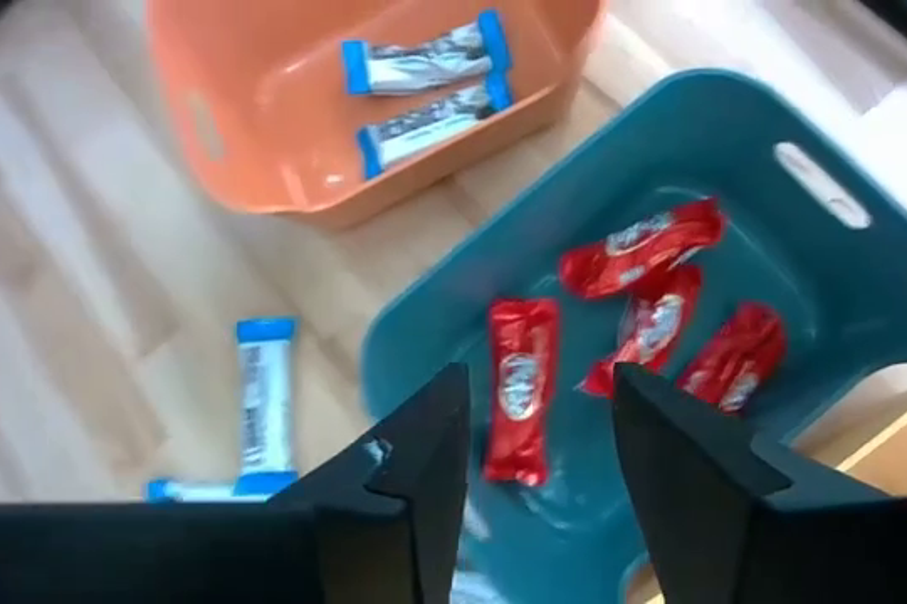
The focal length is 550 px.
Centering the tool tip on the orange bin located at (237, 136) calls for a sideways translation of 155 mm to the left.
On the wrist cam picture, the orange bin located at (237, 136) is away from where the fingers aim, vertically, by 36 mm up.
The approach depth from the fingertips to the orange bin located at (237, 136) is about 210 mm.
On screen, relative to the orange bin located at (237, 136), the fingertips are lower.
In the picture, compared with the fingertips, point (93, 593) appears lower.
